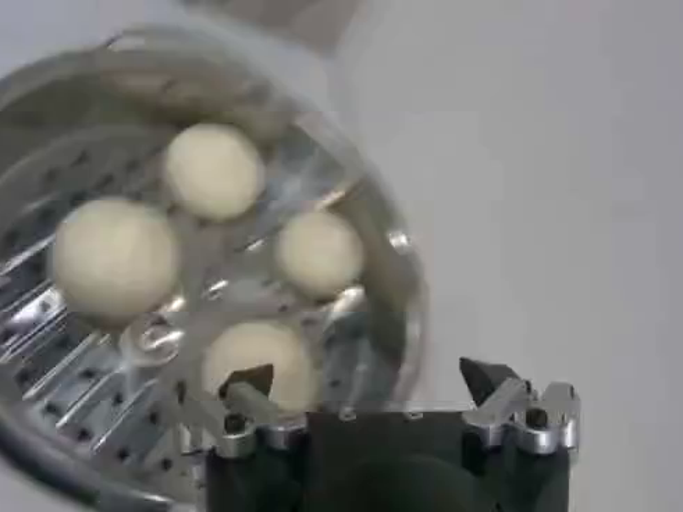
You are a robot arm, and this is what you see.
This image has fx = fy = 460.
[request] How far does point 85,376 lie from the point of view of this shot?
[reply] 261 mm
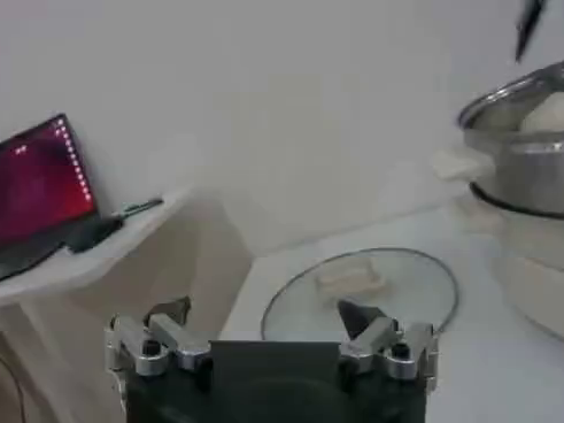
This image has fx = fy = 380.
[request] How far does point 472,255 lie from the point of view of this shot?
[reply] 568 mm
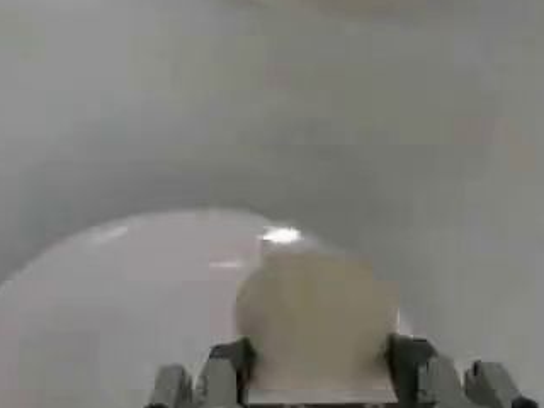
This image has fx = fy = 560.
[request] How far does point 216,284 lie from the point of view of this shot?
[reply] 330 mm
